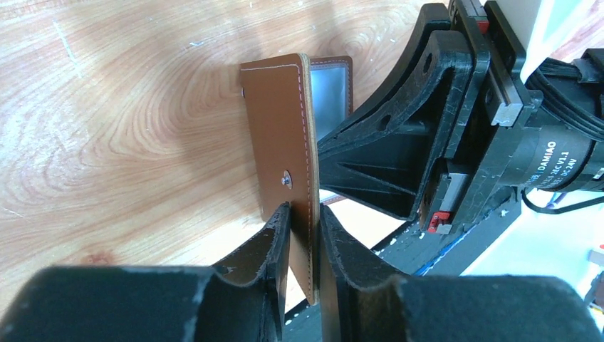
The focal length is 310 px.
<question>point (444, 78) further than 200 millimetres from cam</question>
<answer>No.</answer>
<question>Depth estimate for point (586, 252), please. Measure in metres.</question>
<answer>Around 0.665 metres.</answer>
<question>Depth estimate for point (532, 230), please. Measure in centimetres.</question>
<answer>46.5 centimetres or so.</answer>
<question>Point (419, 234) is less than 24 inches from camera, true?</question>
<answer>Yes.</answer>
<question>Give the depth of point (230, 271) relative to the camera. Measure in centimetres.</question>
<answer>Approximately 7.3 centimetres.</answer>
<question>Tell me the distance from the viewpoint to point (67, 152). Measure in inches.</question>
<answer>It's roughly 5.6 inches from the lens.</answer>
